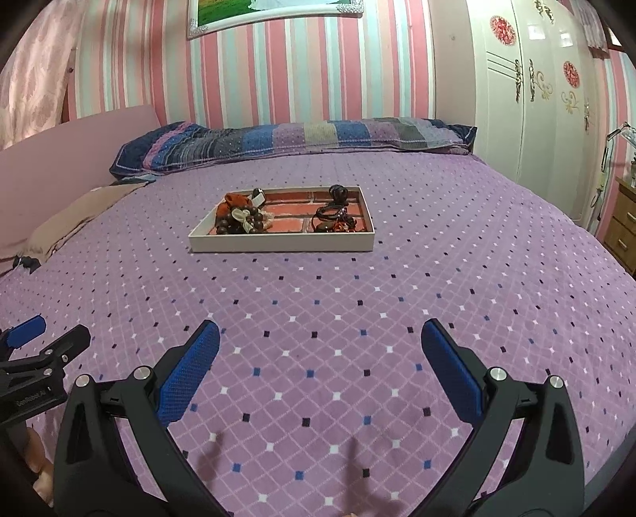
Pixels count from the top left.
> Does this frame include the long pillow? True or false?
True.
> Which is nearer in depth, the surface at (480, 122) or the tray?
tray
